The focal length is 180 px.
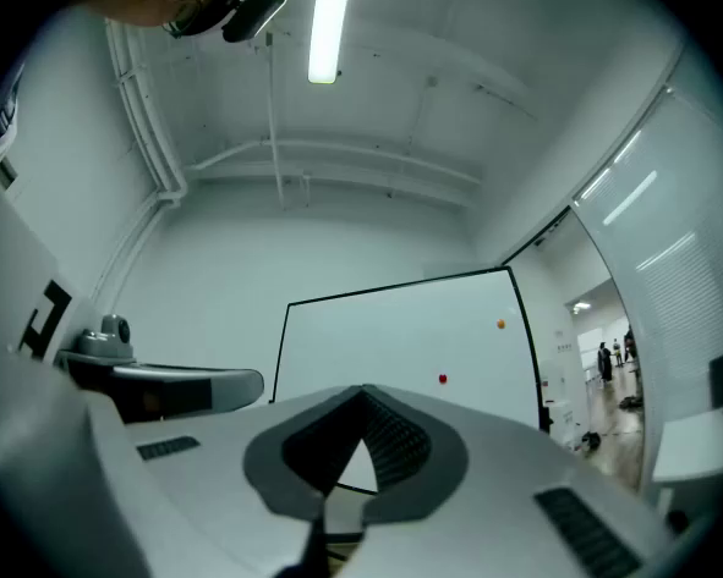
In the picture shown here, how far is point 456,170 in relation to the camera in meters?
2.027

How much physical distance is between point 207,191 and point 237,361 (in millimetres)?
2116

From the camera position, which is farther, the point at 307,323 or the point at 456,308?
the point at 307,323

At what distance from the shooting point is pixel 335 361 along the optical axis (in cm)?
80.1

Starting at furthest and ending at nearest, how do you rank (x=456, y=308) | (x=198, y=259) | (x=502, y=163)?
(x=502, y=163), (x=198, y=259), (x=456, y=308)

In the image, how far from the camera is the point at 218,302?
129.7 centimetres

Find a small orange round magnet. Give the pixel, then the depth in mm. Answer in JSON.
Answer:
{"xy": [499, 325], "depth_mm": 600}

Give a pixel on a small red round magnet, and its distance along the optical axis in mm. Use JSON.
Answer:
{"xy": [443, 376], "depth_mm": 607}

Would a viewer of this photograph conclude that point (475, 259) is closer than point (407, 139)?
No

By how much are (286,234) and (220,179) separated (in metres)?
1.358

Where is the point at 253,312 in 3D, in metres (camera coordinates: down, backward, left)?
(0.184, -1.342, 0.851)

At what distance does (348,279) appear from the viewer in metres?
1.644

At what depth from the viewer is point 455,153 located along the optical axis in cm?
186.8

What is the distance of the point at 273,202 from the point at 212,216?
2.302 ft

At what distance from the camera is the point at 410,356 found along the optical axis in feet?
2.262

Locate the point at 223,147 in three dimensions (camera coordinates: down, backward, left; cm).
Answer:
(-173.1, -161.5, 169.1)

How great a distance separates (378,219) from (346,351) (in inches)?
67.46

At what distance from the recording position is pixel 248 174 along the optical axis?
5.700ft

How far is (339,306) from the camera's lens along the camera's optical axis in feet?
3.039
